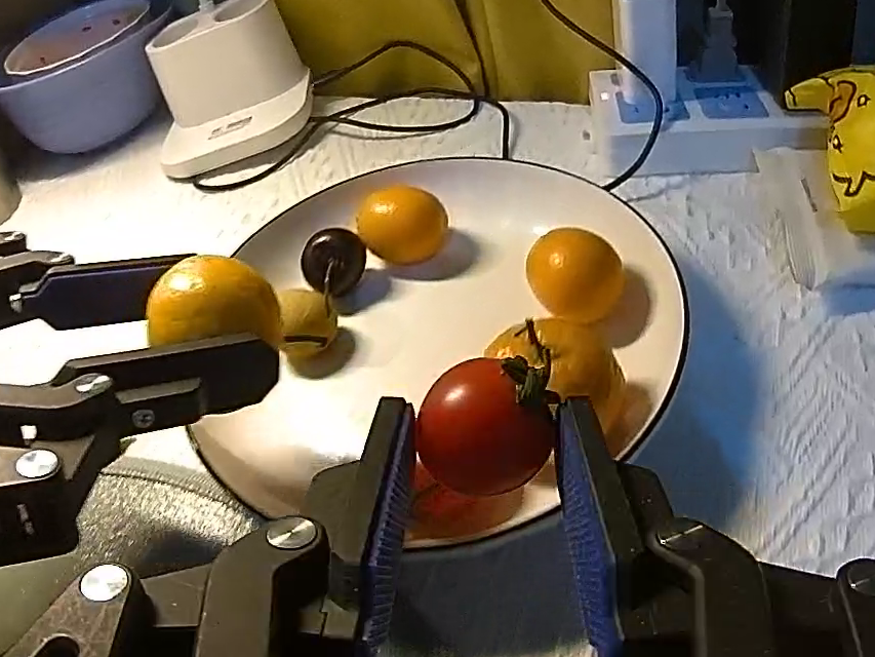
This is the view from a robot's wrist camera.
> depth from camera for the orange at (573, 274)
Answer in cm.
21.3
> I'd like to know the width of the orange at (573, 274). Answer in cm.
3.6
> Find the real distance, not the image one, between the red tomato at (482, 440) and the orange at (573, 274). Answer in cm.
10.9
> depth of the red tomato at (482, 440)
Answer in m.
0.111
